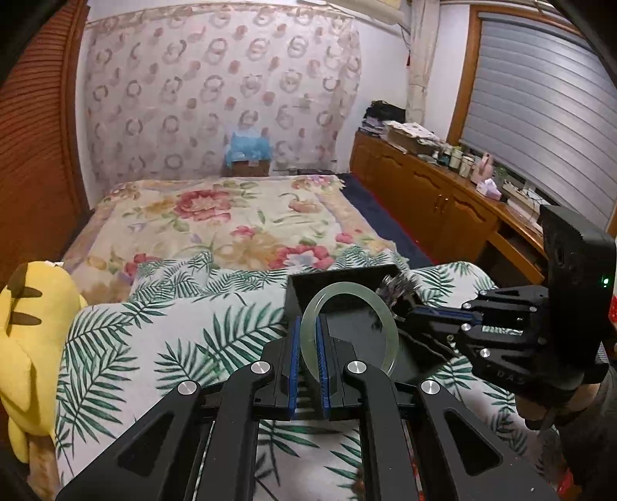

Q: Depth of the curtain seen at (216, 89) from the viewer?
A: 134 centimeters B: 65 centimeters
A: A: 134 centimeters
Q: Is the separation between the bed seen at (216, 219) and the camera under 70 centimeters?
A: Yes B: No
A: B: No
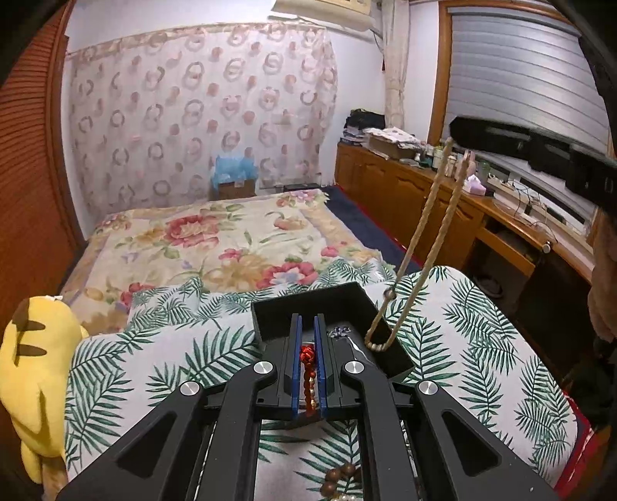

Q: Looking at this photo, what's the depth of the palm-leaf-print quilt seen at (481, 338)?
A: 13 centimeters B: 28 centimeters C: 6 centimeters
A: B: 28 centimeters
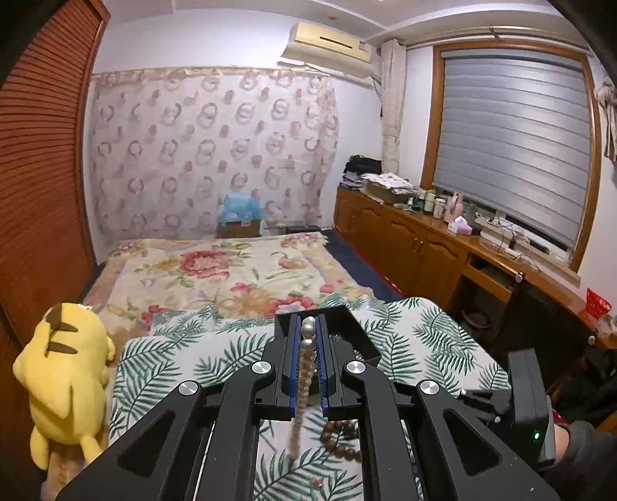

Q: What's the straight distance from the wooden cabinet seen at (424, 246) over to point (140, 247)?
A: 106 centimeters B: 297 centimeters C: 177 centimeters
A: C: 177 centimeters
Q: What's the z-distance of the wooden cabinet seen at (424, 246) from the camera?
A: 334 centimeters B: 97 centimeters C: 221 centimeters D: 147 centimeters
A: D: 147 centimeters
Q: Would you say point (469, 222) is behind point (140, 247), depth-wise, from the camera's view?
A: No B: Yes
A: B: Yes
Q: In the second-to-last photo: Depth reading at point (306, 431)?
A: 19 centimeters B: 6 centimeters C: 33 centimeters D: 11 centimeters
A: A: 19 centimeters
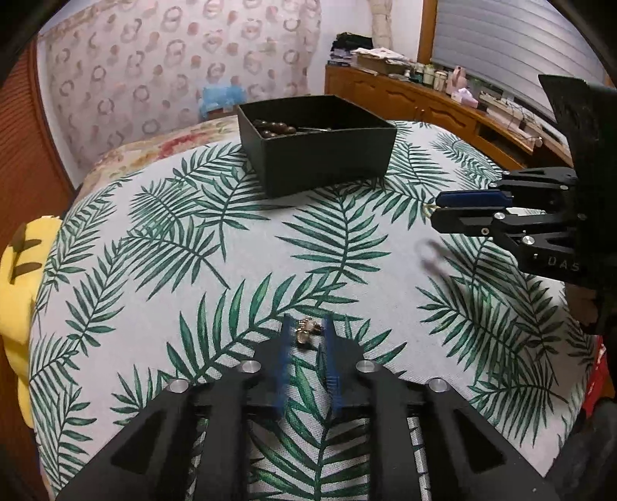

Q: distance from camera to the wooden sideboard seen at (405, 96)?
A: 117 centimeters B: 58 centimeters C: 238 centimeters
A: A: 117 centimeters
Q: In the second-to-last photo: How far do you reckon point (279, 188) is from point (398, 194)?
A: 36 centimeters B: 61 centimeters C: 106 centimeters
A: C: 106 centimeters
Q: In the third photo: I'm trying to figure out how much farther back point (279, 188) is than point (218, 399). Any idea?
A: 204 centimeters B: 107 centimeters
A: A: 204 centimeters
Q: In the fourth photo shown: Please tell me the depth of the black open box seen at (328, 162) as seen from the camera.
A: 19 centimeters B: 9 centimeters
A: A: 19 centimeters
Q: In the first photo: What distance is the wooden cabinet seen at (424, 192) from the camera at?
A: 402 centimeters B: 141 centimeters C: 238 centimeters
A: B: 141 centimeters
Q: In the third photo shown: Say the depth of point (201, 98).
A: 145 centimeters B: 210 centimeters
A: A: 145 centimeters
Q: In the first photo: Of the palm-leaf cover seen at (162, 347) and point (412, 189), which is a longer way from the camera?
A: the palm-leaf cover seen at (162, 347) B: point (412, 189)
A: B: point (412, 189)
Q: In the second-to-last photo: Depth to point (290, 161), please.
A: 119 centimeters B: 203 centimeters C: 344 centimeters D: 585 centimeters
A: B: 203 centimeters
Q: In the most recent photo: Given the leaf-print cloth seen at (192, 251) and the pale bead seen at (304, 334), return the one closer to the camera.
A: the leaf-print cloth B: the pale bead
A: B: the pale bead
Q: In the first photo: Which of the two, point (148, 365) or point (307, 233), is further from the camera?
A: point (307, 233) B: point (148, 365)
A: A: point (307, 233)
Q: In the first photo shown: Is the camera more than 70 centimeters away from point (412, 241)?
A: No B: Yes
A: B: Yes
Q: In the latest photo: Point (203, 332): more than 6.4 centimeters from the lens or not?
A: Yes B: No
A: A: Yes
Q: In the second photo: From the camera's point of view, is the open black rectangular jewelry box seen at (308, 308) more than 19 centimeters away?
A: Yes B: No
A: A: Yes
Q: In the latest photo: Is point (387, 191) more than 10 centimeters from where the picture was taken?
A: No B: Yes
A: B: Yes
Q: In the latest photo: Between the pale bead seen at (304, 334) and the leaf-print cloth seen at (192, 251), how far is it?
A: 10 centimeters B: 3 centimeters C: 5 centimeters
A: A: 10 centimeters
